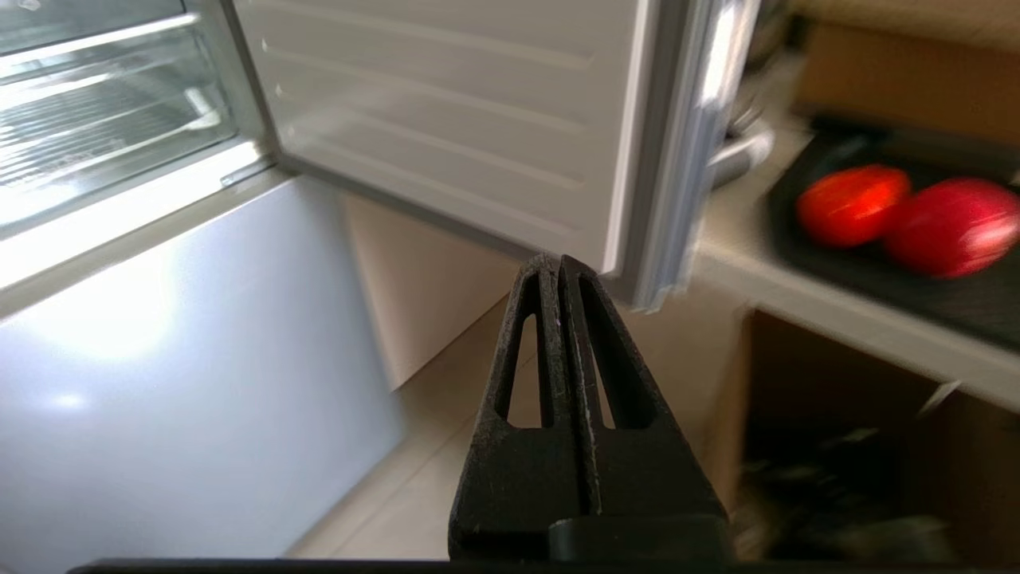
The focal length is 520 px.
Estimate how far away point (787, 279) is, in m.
0.491
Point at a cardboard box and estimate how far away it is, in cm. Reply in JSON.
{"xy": [806, 387], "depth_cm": 115.9}
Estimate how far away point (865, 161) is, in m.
0.638
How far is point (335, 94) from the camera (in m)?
0.605
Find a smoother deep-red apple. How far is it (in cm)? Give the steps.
Location: (954, 226)
Edge pixels: (952, 179), (952, 277)
Apparent size = 277 - 179 = 98 px
True size ≈ 8.9 cm
Distance = focal length × true size / apparent size = 520 × 8.9 / 98 = 47.2 cm
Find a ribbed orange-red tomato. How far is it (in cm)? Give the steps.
Location: (845, 206)
Edge pixels: (846, 170), (864, 242)
Apparent size = √((864 - 846)² + (242 - 170)²) = 74 px
True size ≈ 7.5 cm
Distance = focal length × true size / apparent size = 520 × 7.5 / 74 = 52.7 cm
